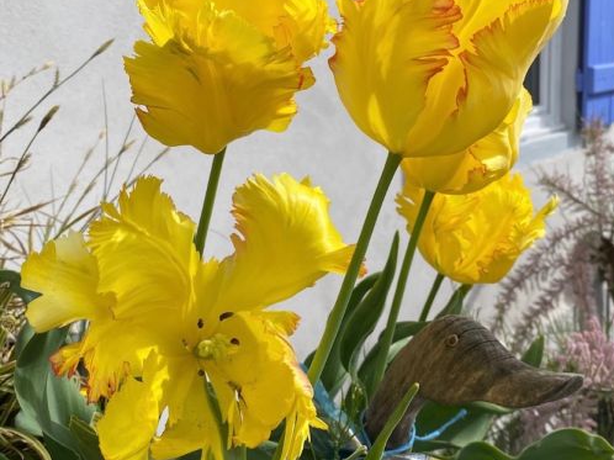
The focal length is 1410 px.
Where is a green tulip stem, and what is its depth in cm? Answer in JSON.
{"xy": [353, 268], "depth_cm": 61.0}
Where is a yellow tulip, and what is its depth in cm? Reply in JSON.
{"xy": [188, 329], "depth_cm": 59.4}
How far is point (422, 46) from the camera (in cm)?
59.8
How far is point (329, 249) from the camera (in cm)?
60.7
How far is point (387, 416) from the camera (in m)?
0.656
